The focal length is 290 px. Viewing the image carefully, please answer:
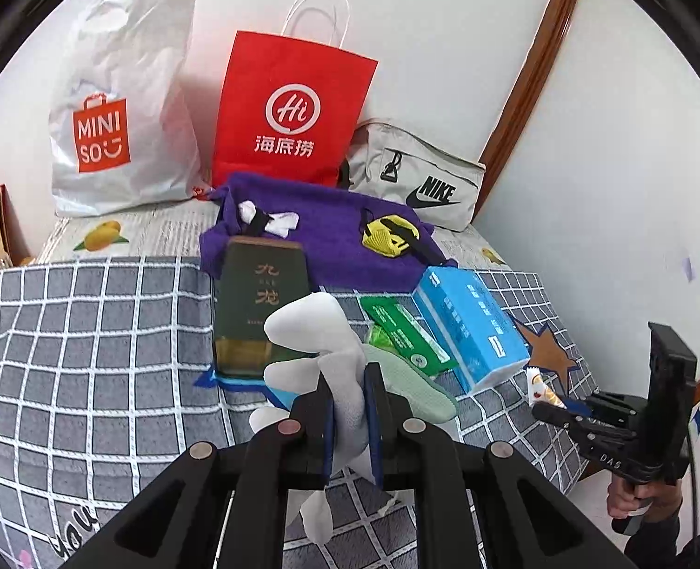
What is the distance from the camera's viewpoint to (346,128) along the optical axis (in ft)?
1.41

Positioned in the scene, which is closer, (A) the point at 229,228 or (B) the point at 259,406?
(B) the point at 259,406

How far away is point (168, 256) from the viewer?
0.27 m

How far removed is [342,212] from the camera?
1.574ft

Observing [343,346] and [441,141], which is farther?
[441,141]

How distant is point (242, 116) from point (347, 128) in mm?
174

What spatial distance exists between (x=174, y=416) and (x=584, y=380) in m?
0.63

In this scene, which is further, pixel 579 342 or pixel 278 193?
pixel 579 342

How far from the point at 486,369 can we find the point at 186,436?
281mm

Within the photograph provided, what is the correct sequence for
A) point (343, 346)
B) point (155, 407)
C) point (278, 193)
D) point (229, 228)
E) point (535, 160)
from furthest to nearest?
point (535, 160) > point (278, 193) > point (229, 228) > point (155, 407) > point (343, 346)

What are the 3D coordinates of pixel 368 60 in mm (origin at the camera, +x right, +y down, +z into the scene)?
(29, -358, 352)

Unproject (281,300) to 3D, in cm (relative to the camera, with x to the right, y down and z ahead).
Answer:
(-5.4, 1.3, 22.2)

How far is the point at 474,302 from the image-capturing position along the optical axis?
12.62 inches

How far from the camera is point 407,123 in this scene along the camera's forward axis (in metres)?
0.60

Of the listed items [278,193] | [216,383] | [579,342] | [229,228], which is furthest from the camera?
[579,342]

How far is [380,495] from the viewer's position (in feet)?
0.60

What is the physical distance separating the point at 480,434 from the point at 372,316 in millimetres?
179

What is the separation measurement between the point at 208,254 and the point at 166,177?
0.18 meters

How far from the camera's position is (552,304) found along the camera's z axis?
620 mm

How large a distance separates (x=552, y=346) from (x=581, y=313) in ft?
0.83

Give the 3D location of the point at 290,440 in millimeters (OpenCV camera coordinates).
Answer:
(-16, 41, 66)

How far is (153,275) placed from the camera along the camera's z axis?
0.25 m

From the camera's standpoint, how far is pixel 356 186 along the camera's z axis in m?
0.54
